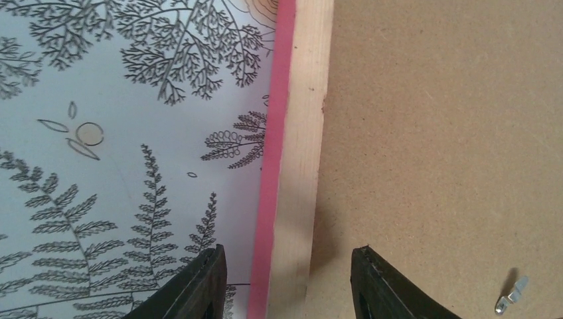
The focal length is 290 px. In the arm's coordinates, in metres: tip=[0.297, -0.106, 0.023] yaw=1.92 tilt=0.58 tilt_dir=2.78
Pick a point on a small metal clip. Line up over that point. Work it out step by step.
Small metal clip: at (509, 299)
Where the gripper would land: (288, 262)
Error right in the image ~ 0.135 m
Error up in the image ~ -0.045 m
Image right, in the arm's axes = (cos(yaw), sin(yaw)) = (cos(1.92), sin(1.92)) = (-0.342, 0.940)
Image up, in the arm's axes = (-sin(yaw), cos(yaw)) = (-0.940, -0.342)
Move = error right * image right + error up * image up = 0.135 * (-0.342, 0.940) + (-0.045) * (-0.940, -0.342) = (-0.004, 0.142) m
Goal = tip + move = (0.297, -0.106) + (-0.004, 0.142) = (0.293, 0.036) m
Distance to move = sqrt((-0.004)**2 + 0.142**2) = 0.142 m
Already lined up (within 0.02 m)? 0.142 >= 0.02, so no
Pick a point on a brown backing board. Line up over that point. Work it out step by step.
Brown backing board: at (440, 175)
Where the gripper would land: (288, 262)
Error right in the image ~ 0.084 m
Error up in the image ~ 0.025 m
Image right, in the arm's axes = (cos(yaw), sin(yaw)) = (cos(1.92), sin(1.92)) = (-0.342, 0.940)
Image up, in the arm's axes = (-sin(yaw), cos(yaw)) = (-0.940, -0.342)
Move = error right * image right + error up * image up = 0.084 * (-0.342, 0.940) + 0.025 * (-0.940, -0.342) = (-0.052, 0.070) m
Goal = tip + move = (0.297, -0.106) + (-0.052, 0.070) = (0.245, -0.036) m
Distance to move = sqrt((-0.052)**2 + 0.070**2) = 0.087 m
Already lined up (within 0.02 m)? 0.087 >= 0.02, so no
